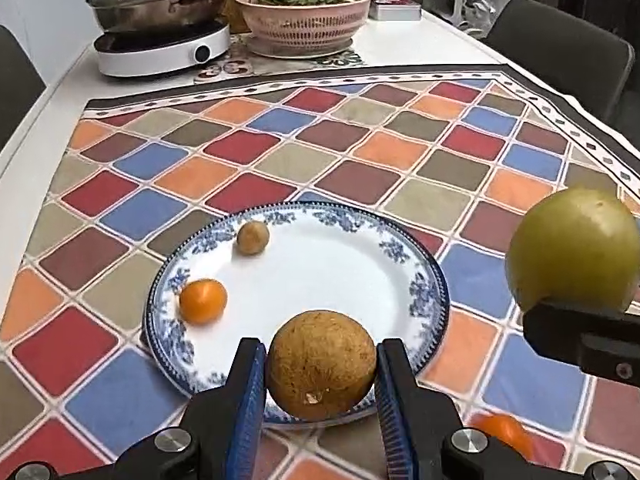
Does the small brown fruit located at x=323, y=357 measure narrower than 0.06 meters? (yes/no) yes
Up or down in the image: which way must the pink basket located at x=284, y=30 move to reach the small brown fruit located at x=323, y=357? down
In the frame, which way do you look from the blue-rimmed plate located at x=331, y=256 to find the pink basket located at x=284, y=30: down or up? up
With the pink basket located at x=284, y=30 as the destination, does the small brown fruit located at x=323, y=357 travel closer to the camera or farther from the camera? farther
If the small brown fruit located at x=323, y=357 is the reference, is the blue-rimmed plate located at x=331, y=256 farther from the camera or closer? farther
